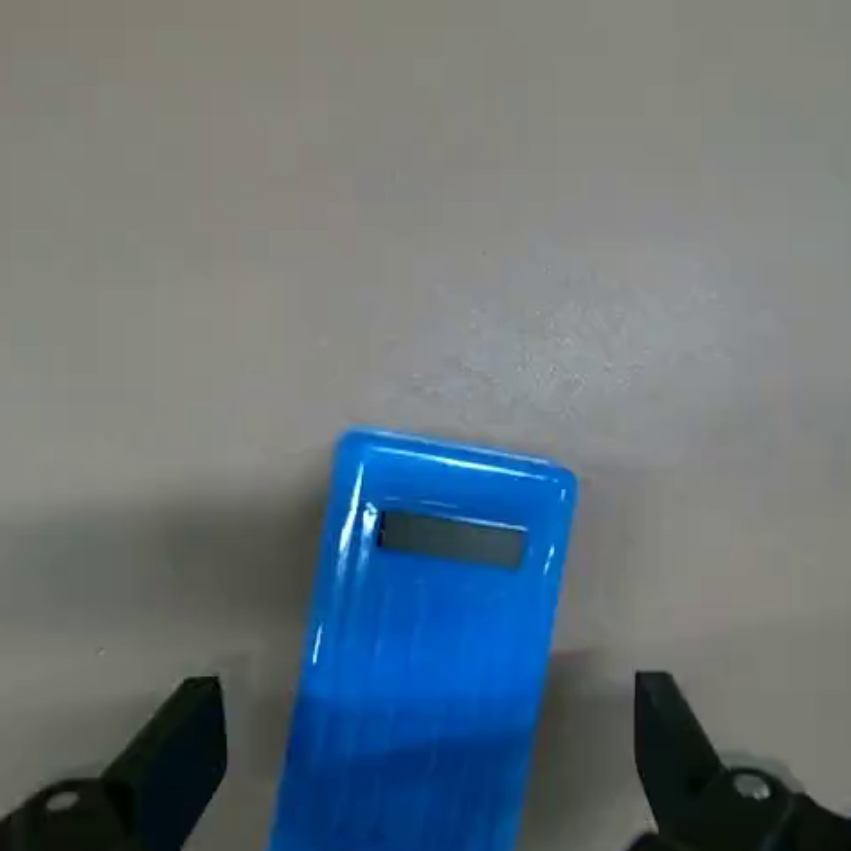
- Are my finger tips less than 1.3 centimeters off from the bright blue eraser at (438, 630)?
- No.
